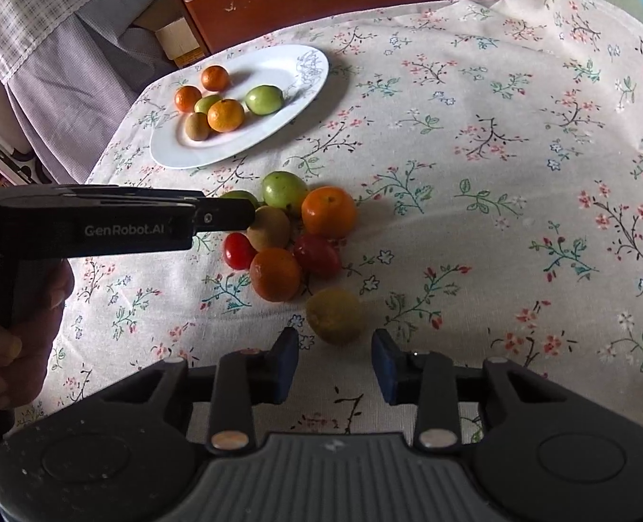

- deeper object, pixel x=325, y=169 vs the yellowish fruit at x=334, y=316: Pixel x=325, y=169.
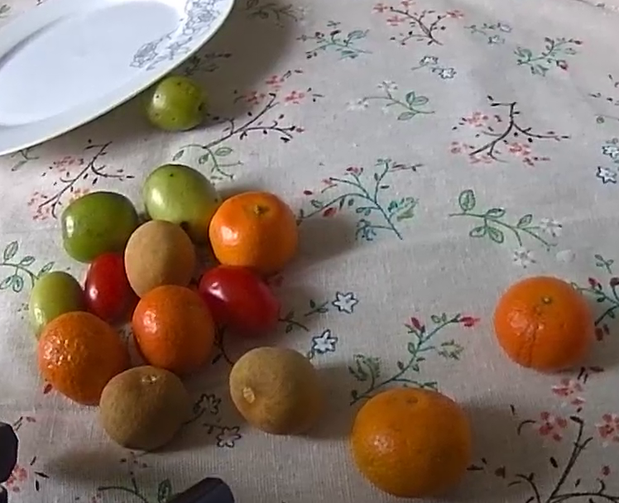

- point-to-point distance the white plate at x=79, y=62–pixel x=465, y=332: 0.29 meters.
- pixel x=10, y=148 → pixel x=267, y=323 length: 0.17 meters.
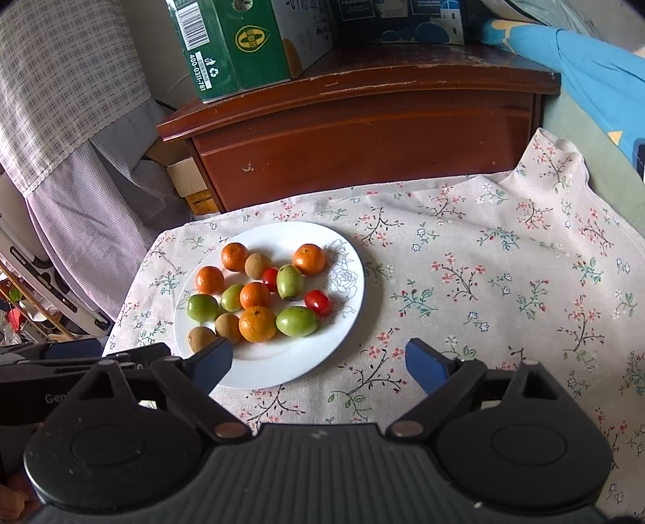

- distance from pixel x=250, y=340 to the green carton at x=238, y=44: 0.30 meters.
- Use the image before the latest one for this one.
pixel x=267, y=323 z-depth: 0.22 meters.
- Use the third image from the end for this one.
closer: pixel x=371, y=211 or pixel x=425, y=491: Pixel x=425, y=491.
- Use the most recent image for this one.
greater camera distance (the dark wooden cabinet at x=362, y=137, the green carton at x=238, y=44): The dark wooden cabinet.
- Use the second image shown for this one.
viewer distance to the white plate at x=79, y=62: 0.36 meters.
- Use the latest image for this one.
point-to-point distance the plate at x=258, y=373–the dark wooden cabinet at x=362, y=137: 0.28 meters.
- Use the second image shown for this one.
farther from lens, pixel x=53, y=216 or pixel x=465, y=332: Pixel x=53, y=216.
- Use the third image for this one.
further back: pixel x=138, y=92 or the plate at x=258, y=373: Pixel x=138, y=92.
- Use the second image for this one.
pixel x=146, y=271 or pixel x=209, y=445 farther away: Pixel x=146, y=271.
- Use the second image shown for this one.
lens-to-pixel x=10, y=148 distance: 0.28 meters.
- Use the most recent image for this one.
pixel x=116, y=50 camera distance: 0.37 meters.
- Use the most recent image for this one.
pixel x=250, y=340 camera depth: 0.26 meters.
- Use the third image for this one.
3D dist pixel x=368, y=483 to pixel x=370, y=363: 0.20 meters.
